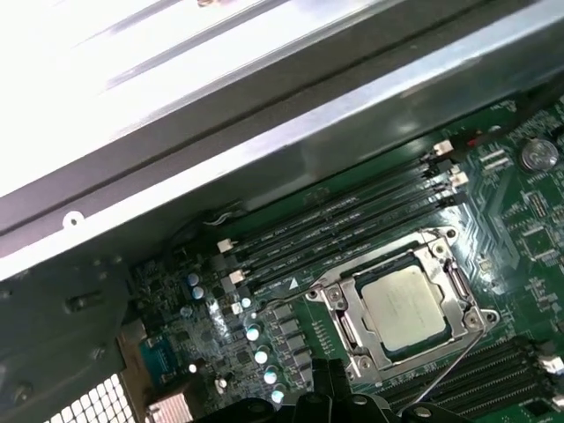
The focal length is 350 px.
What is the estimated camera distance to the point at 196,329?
0.754 ft

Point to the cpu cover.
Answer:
[458,282]

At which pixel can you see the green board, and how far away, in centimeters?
(520,221), 21.3 centimeters

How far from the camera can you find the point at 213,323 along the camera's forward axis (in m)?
0.229

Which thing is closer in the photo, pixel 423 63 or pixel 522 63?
pixel 423 63

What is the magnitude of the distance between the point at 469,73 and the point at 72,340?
19.2 cm

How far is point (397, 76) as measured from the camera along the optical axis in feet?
0.254

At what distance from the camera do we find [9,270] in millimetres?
85

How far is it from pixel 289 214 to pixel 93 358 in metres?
0.131

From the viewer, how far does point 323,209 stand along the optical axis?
0.223 m

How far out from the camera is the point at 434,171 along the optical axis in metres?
0.211

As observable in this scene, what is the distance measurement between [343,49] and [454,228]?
0.565ft

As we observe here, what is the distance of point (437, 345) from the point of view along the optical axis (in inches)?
8.23

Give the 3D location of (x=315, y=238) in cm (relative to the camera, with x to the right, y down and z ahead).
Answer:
(2.1, 1.5, 22.2)

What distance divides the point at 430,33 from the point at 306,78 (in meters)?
0.029

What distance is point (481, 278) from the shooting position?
0.213 meters

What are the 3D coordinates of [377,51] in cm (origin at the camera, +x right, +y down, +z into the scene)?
(2.1, -3.6, 7.7)

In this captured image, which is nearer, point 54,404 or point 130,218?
point 130,218

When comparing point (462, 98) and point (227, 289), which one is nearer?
point (462, 98)
